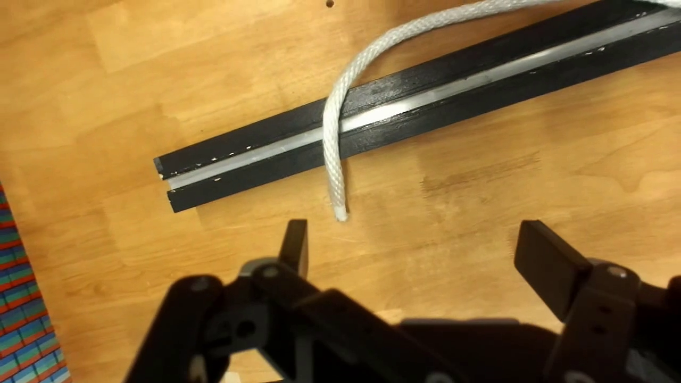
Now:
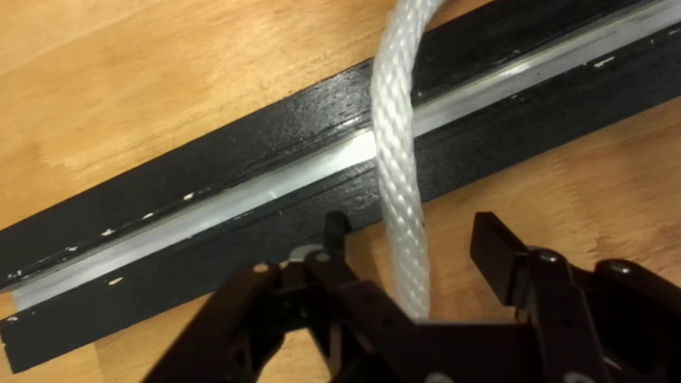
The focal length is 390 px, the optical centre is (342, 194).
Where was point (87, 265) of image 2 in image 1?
[203, 171]
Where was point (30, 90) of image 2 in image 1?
[154, 74]
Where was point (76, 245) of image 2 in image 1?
[200, 163]
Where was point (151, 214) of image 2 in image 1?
[232, 153]
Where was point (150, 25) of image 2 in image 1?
[220, 46]
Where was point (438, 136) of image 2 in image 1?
[351, 133]
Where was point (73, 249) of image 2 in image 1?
[199, 164]
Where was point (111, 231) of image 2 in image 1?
[216, 158]
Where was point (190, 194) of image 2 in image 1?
[249, 146]
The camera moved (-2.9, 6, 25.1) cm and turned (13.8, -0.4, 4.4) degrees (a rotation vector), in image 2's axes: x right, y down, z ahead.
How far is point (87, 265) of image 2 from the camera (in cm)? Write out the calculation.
In image 1: (203, 171)
Lens distortion: small
With the camera's turn undone = (203, 171) rotated by (-13.8, 0.4, -4.4) degrees = (206, 277)
Shift in x = 206 - 87 = 119 px
Pixels from centre = 206 - 342 = -136 px
Depth = (focal length * move right - pixels from centre * move ahead) / shift = (390 * (-2.9) - (-136) * 25.1) / 119 = (-1131 - (-3413.6)) / 119 = 2282.6 / 119 = 19.2 cm
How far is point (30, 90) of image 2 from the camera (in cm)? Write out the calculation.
In image 1: (154, 74)
Lens distortion: small
With the camera's turn undone = (154, 74) rotated by (-13.8, 0.4, -4.4) degrees = (160, 185)
Shift in x = 160 - 30 = 130 px
Pixels from centre = 160 - 342 = -182 px
Depth = (focal length * move right - pixels from centre * move ahead) / shift = (390 * (-2.9) - (-182) * 25.1) / 130 = (-1131 - (-4568.2)) / 130 = 3437.2 / 130 = 26.4 cm
